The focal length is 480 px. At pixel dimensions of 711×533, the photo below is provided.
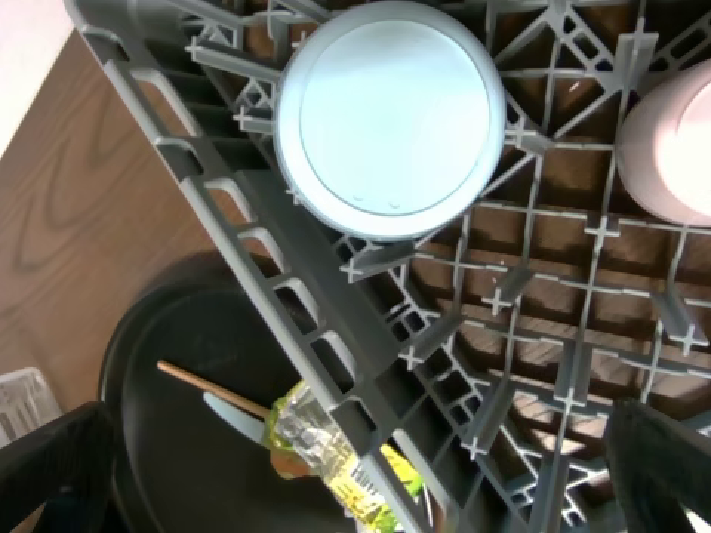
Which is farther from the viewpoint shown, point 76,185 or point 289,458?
point 76,185

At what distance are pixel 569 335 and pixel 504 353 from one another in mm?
42

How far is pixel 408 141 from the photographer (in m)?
0.203

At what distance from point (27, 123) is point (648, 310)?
0.596 metres

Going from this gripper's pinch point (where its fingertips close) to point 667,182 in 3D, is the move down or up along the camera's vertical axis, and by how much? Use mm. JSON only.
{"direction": "up", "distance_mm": 64}

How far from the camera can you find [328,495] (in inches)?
15.67

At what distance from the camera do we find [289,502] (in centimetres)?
42.0

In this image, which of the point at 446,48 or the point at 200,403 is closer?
the point at 446,48

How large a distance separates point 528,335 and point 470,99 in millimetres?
161

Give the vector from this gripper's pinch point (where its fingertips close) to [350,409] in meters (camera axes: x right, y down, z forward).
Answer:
(-0.004, 0.045, 0.174)

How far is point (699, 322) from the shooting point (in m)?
0.257

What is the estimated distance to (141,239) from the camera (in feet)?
1.502

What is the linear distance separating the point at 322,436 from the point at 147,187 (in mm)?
275

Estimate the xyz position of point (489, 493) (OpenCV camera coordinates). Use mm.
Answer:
(88, 148, 312)

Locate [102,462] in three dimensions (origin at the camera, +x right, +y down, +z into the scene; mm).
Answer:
(-45, 35, 86)

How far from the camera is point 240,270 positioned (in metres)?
0.273

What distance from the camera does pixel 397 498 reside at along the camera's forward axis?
25.1 cm

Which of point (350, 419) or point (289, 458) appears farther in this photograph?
point (289, 458)

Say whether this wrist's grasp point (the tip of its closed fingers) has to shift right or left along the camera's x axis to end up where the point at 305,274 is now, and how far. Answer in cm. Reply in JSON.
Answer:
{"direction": "left", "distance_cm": 3.2}

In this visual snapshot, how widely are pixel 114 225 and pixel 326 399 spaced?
1.069 feet

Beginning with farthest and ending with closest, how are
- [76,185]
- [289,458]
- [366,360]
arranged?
1. [76,185]
2. [289,458]
3. [366,360]

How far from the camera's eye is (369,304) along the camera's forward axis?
1.090 ft

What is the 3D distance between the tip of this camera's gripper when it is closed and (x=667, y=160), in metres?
0.148

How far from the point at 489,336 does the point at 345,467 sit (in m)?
0.134

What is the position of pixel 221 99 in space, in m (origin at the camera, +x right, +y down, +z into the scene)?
(-0.101, -0.125, 0.361)

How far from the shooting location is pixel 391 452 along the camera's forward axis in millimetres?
295

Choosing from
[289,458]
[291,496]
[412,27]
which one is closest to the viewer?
[412,27]
